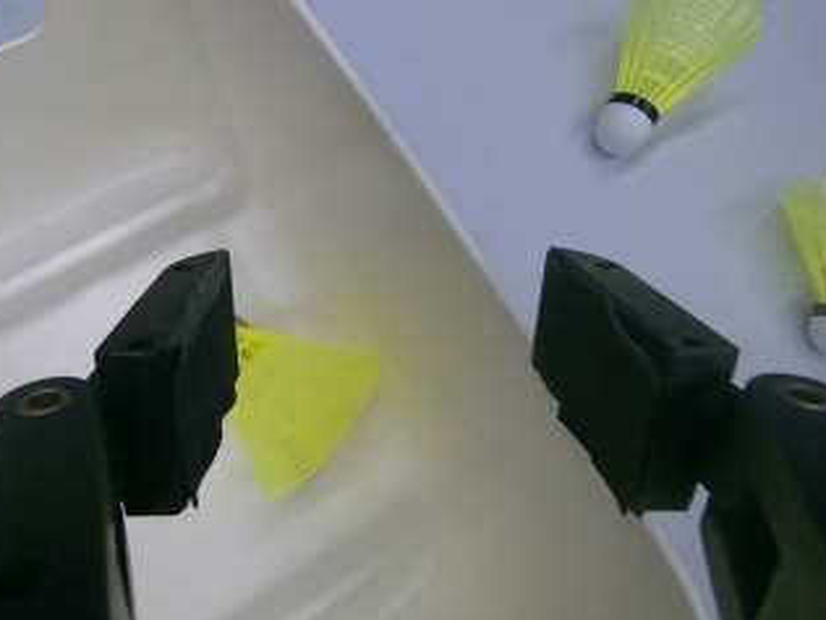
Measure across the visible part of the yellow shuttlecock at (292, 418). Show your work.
Physical size ≈ 6.0 cm
Opposite edges: (275, 494), (310, 341)
Size in the image = √((310 − 275)² + (494 − 341)²) = 157 px
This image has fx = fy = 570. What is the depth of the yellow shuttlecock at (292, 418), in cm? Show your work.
Depth = focal length × physical size ÷ size in the image = 570 × 6.0 ÷ 157 = 21.8 cm
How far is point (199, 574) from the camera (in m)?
0.228
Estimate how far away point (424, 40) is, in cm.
31.0
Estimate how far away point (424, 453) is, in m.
0.249
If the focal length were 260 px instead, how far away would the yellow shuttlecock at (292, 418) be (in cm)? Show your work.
Depth = focal length × physical size ÷ size in the image = 260 × 6.0 ÷ 157 = 9.9 cm
